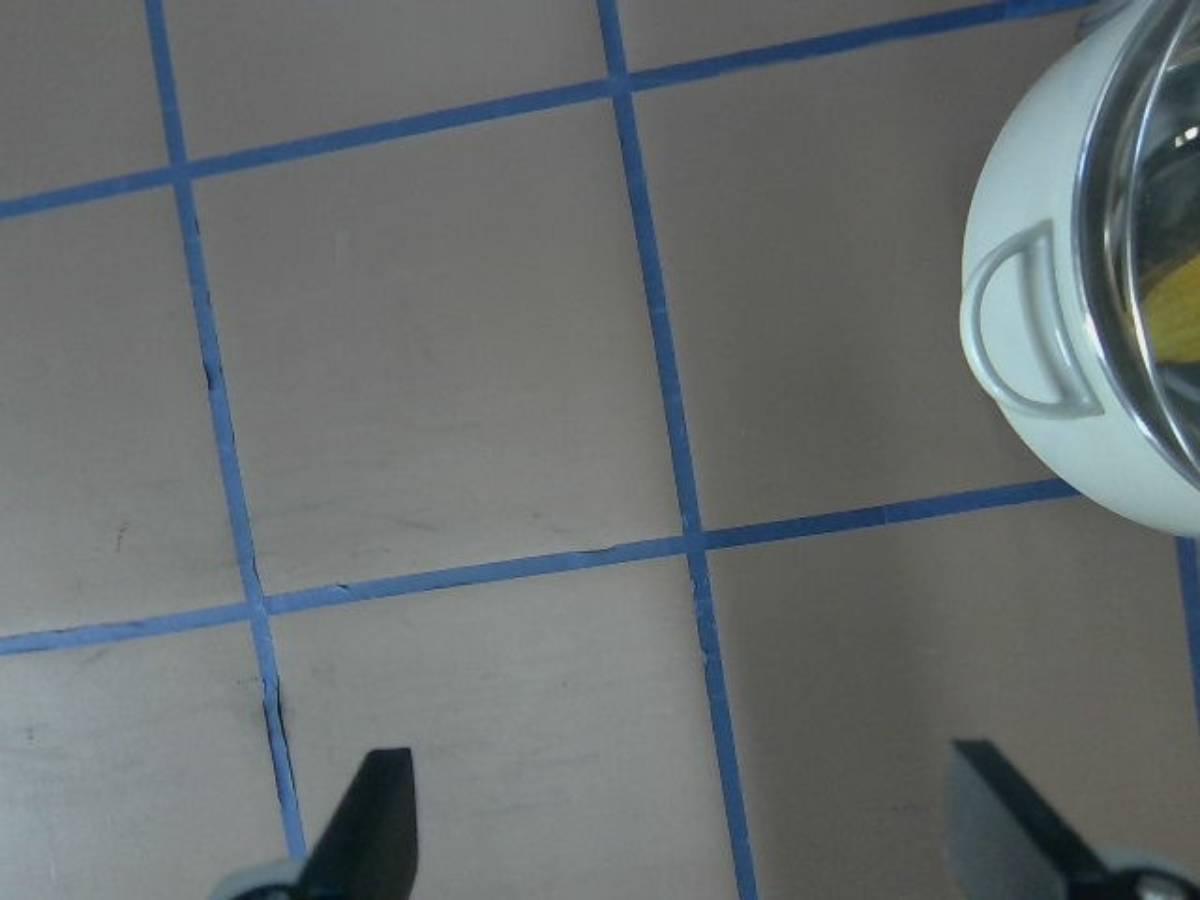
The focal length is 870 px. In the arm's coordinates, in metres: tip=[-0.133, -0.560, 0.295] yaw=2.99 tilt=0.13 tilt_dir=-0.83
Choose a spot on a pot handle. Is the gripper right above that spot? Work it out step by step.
Pot handle: at (1032, 244)
Where the gripper would land: (684, 548)
Offset right in the image: about 0.129 m
Offset up in the image: about 0.129 m
Image right, in the arm's axes = (cos(yaw), sin(yaw)) = (cos(2.99), sin(2.99)) = (-0.989, 0.151)
Image up, in the arm's axes = (-sin(yaw), cos(yaw)) = (-0.151, -0.989)
Move = offset right * image right + offset up * image up = 0.129 * (-0.989, 0.151) + 0.129 * (-0.151, -0.989) = (-0.147, -0.108) m
New position = tip + move = (-0.133, -0.560) + (-0.147, -0.108) = (-0.280, -0.668) m
Distance to move = sqrt((-0.147)^2 + (-0.108)^2) = 0.182 m
Lined up (within 0.02 m)? 0.182 >= 0.02, so no
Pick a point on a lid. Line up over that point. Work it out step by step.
Lid: at (1139, 173)
Where the gripper would land: (684, 548)
Offset right in the image: about 0.162 m
Offset up in the image: about 0.151 m
Image right, in the arm's axes = (cos(yaw), sin(yaw)) = (cos(2.99), sin(2.99)) = (-0.989, 0.151)
Image up, in the arm's axes = (-sin(yaw), cos(yaw)) = (-0.151, -0.989)
Move = offset right * image right + offset up * image up = 0.162 * (-0.989, 0.151) + 0.151 * (-0.151, -0.989) = (-0.183, -0.125) m
New position = tip + move = (-0.133, -0.560) + (-0.183, -0.125) = (-0.316, -0.685) m
Distance to move = sqrt((-0.183)^2 + (-0.125)^2) = 0.222 m
Lined up before moving (within 0.02 m)? 0.222 >= 0.02, so no
